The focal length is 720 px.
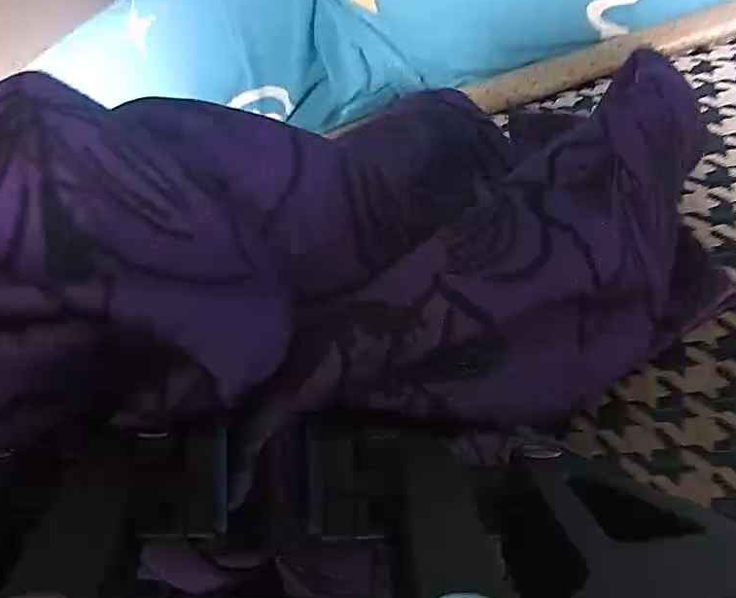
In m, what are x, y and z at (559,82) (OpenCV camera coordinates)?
(0.118, -0.127, 0.414)

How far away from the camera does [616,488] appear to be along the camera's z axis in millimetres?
81

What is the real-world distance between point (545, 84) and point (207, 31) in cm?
26.5

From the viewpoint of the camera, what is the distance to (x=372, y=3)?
45.6 cm

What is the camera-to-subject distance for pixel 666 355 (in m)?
0.270

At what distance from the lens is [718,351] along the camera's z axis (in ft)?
0.841

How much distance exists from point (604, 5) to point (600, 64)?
0.134 ft

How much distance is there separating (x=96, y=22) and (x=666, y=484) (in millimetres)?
571

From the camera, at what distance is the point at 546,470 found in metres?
0.086

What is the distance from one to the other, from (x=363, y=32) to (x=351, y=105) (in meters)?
0.055

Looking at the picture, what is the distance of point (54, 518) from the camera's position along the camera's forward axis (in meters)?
0.069

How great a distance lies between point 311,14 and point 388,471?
44.6 centimetres

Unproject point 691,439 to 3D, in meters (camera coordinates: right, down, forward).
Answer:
(0.119, 0.052, 0.242)

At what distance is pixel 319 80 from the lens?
1.653 ft

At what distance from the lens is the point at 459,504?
0.258 feet

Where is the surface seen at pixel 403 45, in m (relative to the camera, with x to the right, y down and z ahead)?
(0.026, -0.167, 0.462)

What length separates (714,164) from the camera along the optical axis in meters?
0.309
